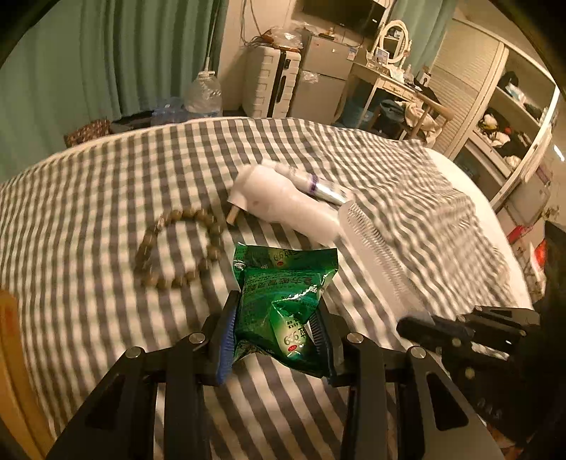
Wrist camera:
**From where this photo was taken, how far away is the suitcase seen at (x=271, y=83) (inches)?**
Around 45.0 inches.

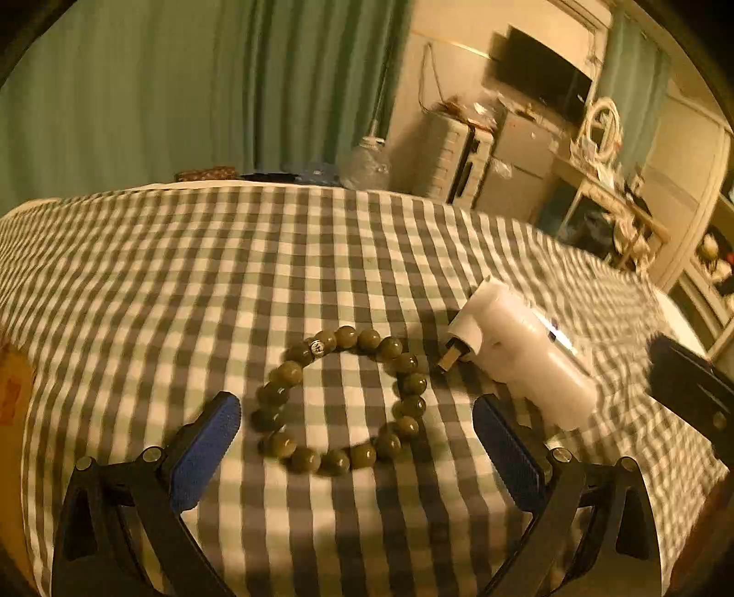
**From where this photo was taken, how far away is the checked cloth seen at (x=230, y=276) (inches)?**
Around 5.3 inches.

